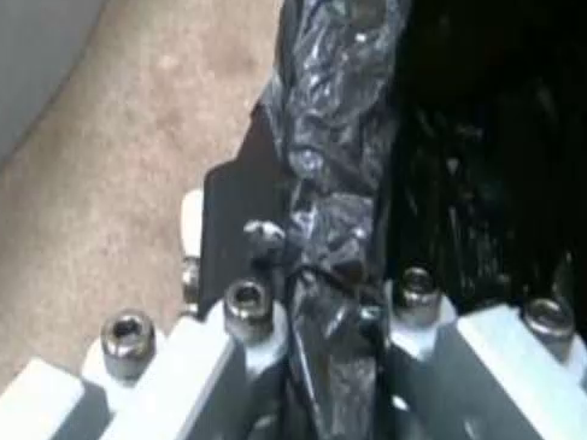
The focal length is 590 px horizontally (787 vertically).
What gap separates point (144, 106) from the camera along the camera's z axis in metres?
0.573

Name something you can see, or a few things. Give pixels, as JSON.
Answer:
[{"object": "black bag liner", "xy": [347, 116]}]

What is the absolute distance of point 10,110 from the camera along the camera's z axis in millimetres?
529

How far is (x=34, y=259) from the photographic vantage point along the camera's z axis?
50.0 centimetres

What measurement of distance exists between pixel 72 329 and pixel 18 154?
6.69 inches

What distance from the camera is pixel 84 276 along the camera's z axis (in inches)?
19.31

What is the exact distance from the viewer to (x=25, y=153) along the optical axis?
1.812 ft

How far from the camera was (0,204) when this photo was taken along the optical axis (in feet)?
1.728

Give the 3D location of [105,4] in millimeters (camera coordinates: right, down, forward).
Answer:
(-217, -187, 645)

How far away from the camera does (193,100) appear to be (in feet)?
1.880

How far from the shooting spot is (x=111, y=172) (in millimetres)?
540

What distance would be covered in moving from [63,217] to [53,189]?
0.029 metres

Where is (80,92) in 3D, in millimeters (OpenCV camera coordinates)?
(-223, -100, 586)
